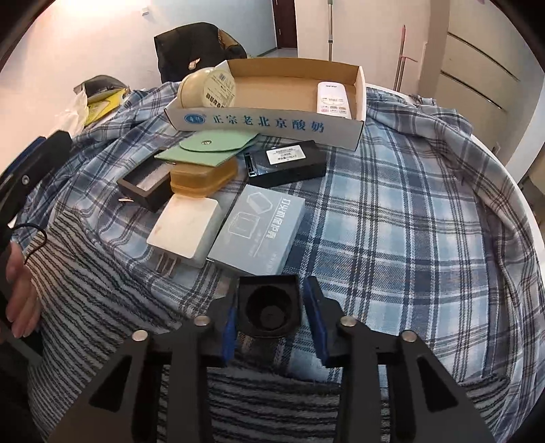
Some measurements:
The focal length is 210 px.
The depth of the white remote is 23.0 cm.
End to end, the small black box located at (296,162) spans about 6.9 cm.
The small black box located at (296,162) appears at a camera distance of 16.9 cm.
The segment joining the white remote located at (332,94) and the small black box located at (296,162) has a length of 14.9 cm.
